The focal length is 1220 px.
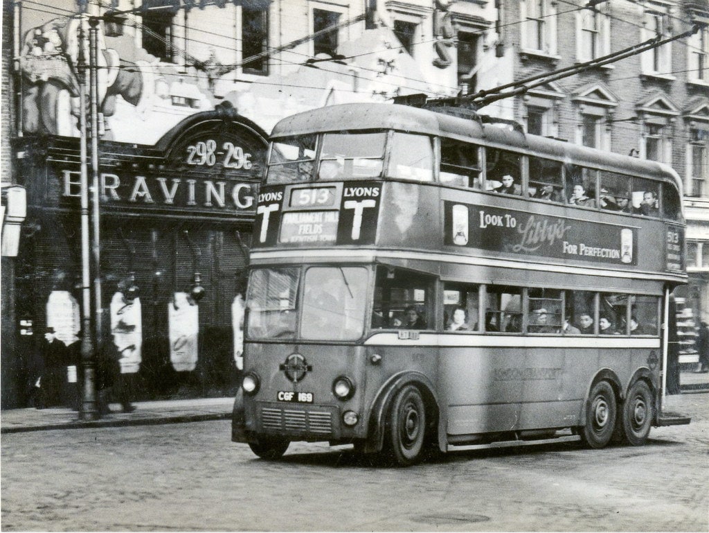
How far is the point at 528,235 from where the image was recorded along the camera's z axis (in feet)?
52.2

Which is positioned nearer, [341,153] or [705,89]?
[341,153]

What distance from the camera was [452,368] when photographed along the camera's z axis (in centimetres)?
1465

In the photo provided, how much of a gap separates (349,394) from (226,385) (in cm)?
1069

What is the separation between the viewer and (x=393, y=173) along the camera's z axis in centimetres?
1391

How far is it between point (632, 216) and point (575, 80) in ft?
34.2

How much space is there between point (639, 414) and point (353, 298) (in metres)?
6.51

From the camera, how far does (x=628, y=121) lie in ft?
92.0

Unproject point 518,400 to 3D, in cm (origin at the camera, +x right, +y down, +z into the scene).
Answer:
(212, 174, 1577)

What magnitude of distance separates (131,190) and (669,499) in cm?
1335

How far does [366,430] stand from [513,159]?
440 centimetres

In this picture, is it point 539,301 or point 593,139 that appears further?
point 593,139

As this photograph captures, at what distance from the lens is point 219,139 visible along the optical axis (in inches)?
939

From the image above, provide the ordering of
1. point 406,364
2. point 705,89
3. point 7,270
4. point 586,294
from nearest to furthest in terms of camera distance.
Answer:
point 406,364, point 586,294, point 7,270, point 705,89

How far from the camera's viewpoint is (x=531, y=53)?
2634 cm

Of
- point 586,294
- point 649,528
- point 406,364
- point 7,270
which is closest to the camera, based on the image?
point 649,528

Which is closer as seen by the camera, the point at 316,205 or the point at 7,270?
the point at 316,205

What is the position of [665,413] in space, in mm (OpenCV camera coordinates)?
(4820, 2273, 18828)

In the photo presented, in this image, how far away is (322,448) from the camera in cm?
1636

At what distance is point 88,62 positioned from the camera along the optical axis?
2092cm

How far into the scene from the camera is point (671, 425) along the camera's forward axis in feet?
63.8

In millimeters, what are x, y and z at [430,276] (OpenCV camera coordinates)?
(890, 122, 14273)

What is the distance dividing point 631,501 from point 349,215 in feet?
14.8
